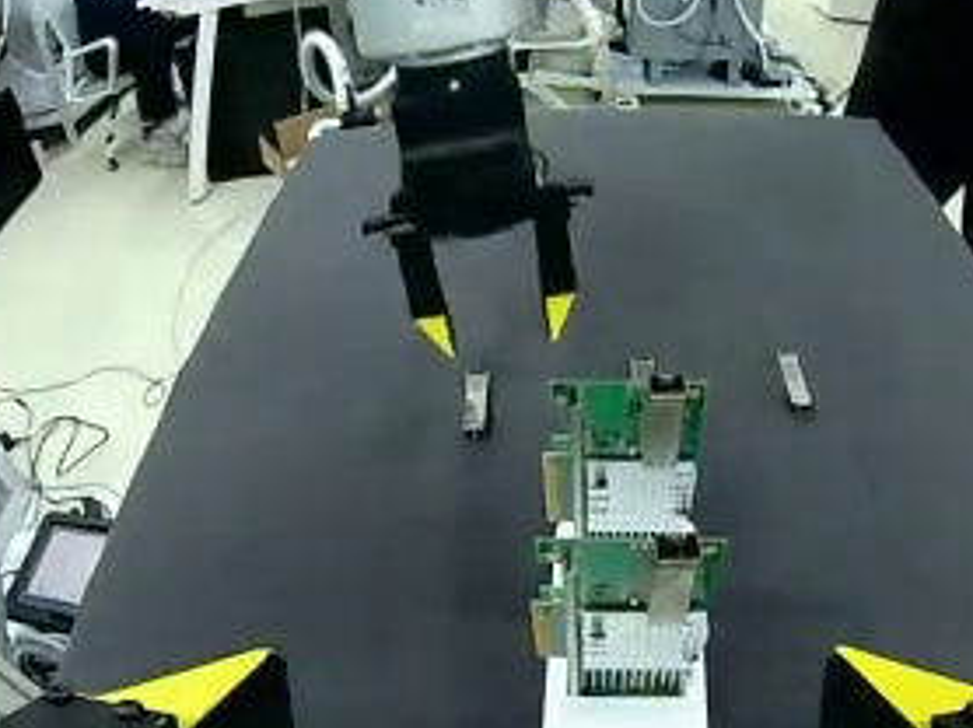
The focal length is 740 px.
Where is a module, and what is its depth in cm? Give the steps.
Position in the image: (617, 610)
Edge pixels: (533, 614), (705, 614)
Apparent size = 705 - 533 = 172 px
Actual size: about 6.6 cm
Depth = focal length * actual size / apparent size = 740 * 6.6 / 172 = 28.4 cm
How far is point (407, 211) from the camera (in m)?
0.385
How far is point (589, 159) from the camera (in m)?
0.729
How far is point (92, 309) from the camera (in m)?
1.880
